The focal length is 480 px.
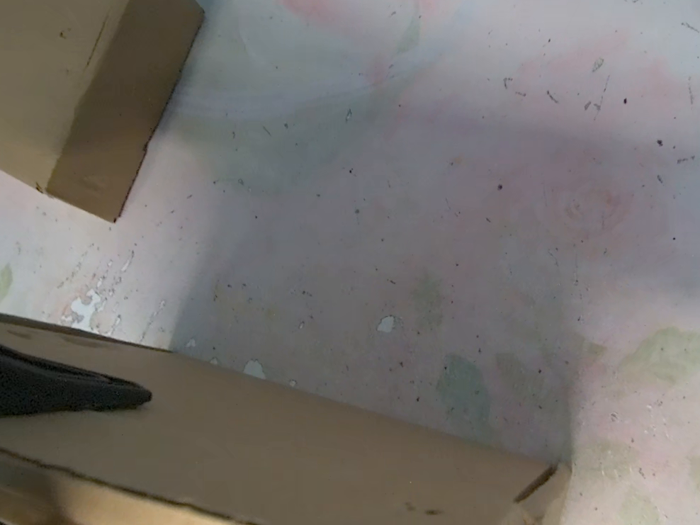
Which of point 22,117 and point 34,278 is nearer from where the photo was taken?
point 22,117

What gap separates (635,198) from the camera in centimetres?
25.0

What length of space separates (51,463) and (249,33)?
338mm

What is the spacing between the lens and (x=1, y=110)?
0.42 metres

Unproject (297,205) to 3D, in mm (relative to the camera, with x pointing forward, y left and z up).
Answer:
(358, 30, 34)

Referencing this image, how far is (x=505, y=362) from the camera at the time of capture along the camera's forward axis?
266 mm

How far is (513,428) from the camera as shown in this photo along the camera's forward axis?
0.26 m

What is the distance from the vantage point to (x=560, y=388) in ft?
0.81

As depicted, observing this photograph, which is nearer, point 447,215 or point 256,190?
point 447,215

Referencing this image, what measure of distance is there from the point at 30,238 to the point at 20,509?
1.214 feet

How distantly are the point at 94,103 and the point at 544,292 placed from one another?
316mm

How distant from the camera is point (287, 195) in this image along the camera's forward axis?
1.194 feet

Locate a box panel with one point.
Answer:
[275, 436]

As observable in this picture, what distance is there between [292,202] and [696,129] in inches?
10.25

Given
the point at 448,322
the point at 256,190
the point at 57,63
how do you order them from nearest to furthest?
1. the point at 448,322
2. the point at 256,190
3. the point at 57,63

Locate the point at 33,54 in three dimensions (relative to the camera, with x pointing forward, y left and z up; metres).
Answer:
(0.415, 0.197, 0.123)

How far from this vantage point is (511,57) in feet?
1.00

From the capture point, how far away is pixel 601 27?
28.2 centimetres
